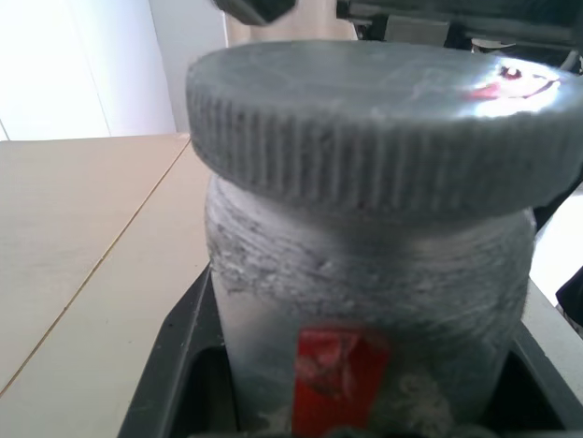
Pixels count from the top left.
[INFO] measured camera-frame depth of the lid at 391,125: 4.3 centimeters
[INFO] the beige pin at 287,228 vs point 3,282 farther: beige pin not visible
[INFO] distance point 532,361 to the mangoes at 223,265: not in frame
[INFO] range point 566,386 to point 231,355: 5.5 centimeters
